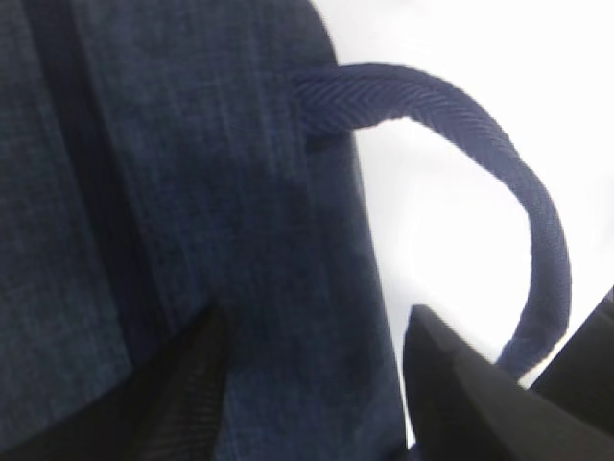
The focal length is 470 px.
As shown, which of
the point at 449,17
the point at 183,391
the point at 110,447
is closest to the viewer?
the point at 110,447

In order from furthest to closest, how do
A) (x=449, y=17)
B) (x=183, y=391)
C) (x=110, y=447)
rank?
(x=449, y=17), (x=183, y=391), (x=110, y=447)

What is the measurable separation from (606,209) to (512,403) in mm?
282

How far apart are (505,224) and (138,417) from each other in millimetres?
268

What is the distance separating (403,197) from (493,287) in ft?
0.294

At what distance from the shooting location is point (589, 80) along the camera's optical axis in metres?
0.291

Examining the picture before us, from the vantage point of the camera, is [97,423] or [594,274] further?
[594,274]

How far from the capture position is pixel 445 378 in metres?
0.089

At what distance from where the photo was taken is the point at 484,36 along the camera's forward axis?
0.276m

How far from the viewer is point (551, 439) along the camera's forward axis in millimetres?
65

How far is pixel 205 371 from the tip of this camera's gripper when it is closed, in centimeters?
3.2

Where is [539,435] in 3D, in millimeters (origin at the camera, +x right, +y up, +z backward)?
(32, -31, -67)

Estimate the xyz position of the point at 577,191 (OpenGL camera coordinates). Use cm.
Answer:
(17.1, 1.5, -30.1)

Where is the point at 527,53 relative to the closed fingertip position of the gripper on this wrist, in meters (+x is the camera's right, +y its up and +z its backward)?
(0.128, 0.131, -0.163)

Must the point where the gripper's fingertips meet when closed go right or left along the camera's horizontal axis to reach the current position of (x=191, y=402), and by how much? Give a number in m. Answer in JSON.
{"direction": "left", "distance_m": 0.025}

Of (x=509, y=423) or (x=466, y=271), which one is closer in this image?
(x=509, y=423)

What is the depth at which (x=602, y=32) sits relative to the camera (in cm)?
28.7

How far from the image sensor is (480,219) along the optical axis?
28.9cm

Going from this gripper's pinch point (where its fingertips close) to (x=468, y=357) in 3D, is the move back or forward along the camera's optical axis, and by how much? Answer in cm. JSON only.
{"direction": "back", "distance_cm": 2.9}

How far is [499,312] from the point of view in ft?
0.998

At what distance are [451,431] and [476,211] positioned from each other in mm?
218

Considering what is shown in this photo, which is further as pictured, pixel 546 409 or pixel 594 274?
pixel 594 274

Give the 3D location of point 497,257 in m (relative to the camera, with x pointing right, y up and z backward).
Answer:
(0.120, -0.027, -0.299)

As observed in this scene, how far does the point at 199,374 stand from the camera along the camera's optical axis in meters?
0.094

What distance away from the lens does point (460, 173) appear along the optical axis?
10.85 inches

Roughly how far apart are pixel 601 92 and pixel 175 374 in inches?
12.19

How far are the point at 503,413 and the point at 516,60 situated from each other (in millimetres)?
261
